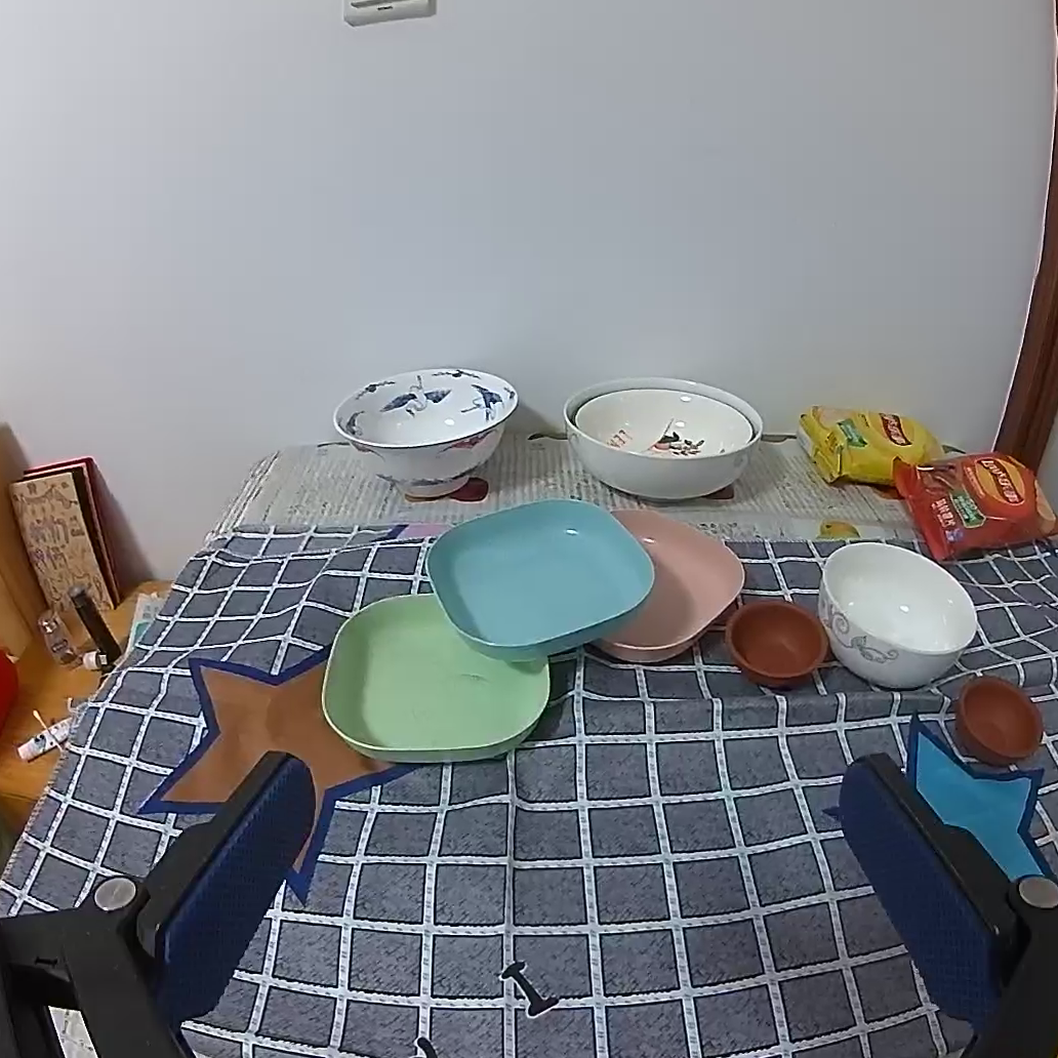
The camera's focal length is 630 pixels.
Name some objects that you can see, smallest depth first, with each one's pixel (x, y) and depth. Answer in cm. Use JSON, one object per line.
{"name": "small brown bowl", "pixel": [997, 724], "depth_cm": 36.7}
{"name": "green square plate", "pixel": [402, 685], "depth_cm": 41.4}
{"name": "small brown bowl", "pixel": [776, 644], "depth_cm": 44.2}
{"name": "white bowl", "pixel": [892, 615], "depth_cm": 44.6}
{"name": "blue square plate", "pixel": [546, 577], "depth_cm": 45.3}
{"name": "pink square plate", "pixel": [697, 577], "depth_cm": 49.6}
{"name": "yellow chip bag", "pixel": [843, 444], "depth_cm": 61.2}
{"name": "white bowl", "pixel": [422, 432], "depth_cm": 66.0}
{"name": "white bowl", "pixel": [653, 438], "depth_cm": 67.9}

